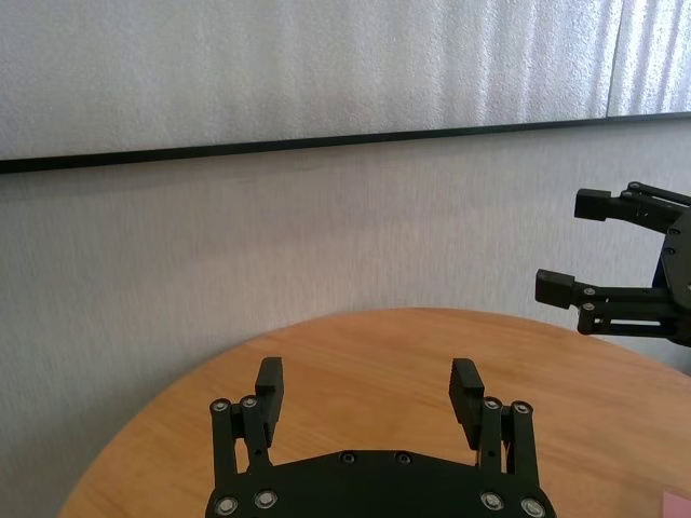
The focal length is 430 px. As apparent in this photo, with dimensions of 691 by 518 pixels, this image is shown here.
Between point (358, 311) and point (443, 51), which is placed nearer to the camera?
point (443, 51)

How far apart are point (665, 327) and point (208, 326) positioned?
1.534 ft

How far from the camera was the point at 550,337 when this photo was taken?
0.524 metres

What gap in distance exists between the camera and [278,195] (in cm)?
53.2

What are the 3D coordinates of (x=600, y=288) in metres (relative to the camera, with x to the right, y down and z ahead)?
(0.128, 0.012, 0.207)

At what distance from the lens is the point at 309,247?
0.574 meters

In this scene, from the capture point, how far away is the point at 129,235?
46.1cm

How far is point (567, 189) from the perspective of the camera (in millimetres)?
810

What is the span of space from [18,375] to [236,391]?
23.2 centimetres

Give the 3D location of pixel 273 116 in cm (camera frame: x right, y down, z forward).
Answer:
(-7.6, -16.7, 47.9)

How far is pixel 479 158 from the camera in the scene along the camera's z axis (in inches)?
26.77

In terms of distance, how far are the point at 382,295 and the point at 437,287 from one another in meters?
0.112

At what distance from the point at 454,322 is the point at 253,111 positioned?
0.368 m

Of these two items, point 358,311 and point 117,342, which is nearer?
point 117,342

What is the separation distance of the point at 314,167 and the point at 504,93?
326 millimetres

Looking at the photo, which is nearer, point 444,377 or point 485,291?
point 444,377

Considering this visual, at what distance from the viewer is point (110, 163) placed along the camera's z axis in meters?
0.410

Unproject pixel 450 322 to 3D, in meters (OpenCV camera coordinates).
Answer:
(0.150, 0.080, 0.575)

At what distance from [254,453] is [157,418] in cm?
34.3

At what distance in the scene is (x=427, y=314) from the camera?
600 mm

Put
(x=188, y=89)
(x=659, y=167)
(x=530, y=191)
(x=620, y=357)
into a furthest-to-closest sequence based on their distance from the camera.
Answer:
(x=659, y=167) → (x=530, y=191) → (x=620, y=357) → (x=188, y=89)

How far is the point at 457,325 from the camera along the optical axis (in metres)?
0.565

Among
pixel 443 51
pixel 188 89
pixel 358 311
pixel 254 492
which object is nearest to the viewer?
pixel 254 492
